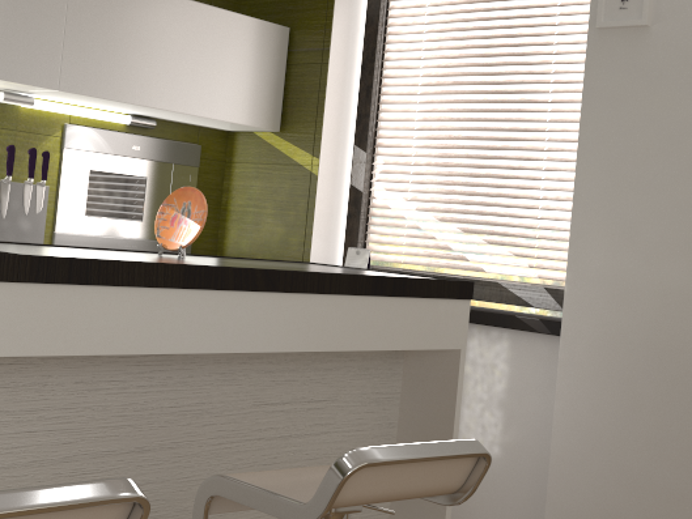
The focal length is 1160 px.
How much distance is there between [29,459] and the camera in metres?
2.53

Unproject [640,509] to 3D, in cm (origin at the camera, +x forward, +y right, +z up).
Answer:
(350, 88, -75)

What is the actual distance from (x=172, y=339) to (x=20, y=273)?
409 mm

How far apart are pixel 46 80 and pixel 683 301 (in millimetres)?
2204

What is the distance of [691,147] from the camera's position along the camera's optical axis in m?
3.43

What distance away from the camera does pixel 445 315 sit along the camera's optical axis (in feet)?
10.6

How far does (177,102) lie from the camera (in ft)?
14.3

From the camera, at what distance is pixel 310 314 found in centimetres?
284

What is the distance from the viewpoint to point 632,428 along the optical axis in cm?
352

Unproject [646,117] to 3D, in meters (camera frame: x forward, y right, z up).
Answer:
(3.54, 0.93, 0.44)

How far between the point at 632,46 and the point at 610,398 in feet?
3.60

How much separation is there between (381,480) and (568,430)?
1657mm

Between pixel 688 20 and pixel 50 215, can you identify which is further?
pixel 50 215

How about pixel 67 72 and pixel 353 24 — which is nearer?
pixel 67 72

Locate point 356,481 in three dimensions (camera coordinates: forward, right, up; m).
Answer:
(2.11, 0.02, -0.40)

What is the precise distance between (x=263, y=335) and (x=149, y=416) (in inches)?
13.0

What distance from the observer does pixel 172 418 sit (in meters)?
2.81

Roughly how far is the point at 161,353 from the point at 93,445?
1.02 ft

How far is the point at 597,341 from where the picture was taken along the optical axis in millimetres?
3620

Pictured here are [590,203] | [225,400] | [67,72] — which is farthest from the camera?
[67,72]

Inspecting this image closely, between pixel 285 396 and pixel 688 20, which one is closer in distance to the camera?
pixel 285 396

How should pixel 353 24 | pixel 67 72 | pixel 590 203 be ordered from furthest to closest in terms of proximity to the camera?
pixel 353 24, pixel 67 72, pixel 590 203

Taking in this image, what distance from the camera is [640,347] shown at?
3.52 m
